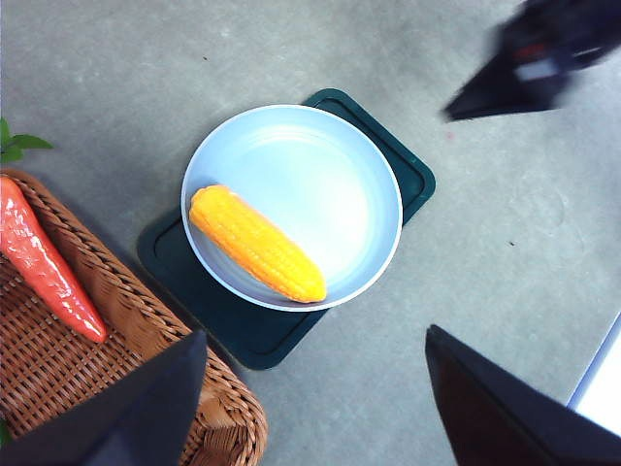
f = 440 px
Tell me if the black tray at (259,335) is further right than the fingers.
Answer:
no
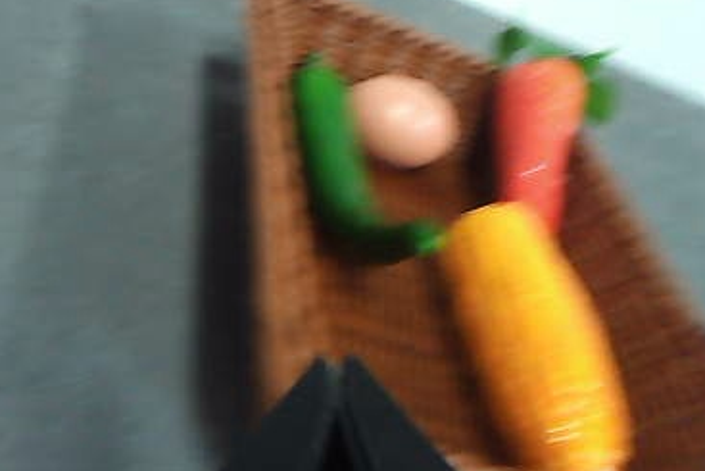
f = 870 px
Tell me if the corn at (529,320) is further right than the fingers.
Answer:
yes
